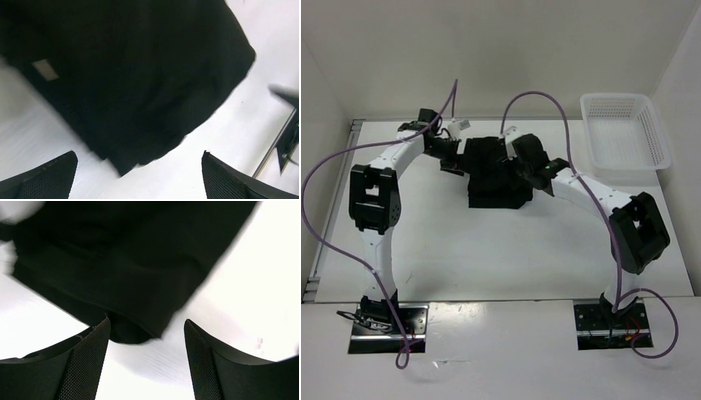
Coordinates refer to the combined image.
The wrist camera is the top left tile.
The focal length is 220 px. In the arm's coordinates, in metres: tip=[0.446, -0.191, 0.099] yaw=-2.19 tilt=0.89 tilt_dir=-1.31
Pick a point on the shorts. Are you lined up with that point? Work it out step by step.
Shorts: at (135, 68)
Where the gripper would land, going straight down: (92, 134)
Gap right in the image ≈ 0.030 m
Gap up in the image ≈ 0.059 m
Image right, in the arm's axes = (cos(yaw), sin(yaw)) = (cos(-2.19), sin(-2.19)) = (-0.580, -0.814)
Image up, in the arm's axes = (-sin(yaw), cos(yaw)) = (0.814, -0.580)
Move = gap right × image right + gap up × image up = 0.030 × (-0.580, -0.814) + 0.059 × (0.814, -0.580) = (0.031, -0.059) m
Goal = tip + move = (0.446, -0.191) + (0.031, -0.059) = (0.477, -0.250) m
Distance to move = √(0.031² + (-0.059)²) = 0.067 m
Lined up (within 0.02 m)? 0.067 ≥ 0.02, so no
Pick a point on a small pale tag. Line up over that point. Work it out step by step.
Small pale tag: at (44, 68)
Where the gripper would land, going straight down: (92, 134)
Gap right in the image ≈ -0.039 m
Gap up in the image ≈ 0.060 m
Image right, in the arm's axes = (cos(yaw), sin(yaw)) = (cos(-2.19), sin(-2.19)) = (-0.580, -0.814)
Image up, in the arm's axes = (-sin(yaw), cos(yaw)) = (0.814, -0.580)
Move = gap right × image right + gap up × image up = -0.039 × (-0.580, -0.814) + 0.060 × (0.814, -0.580) = (0.071, -0.003) m
Goal = tip + move = (0.446, -0.191) + (0.071, -0.003) = (0.517, -0.194) m
Distance to move = √(0.071² + (-0.003)²) = 0.071 m
Lined up already (within 0.02 m)? 0.071 ≥ 0.02, so no
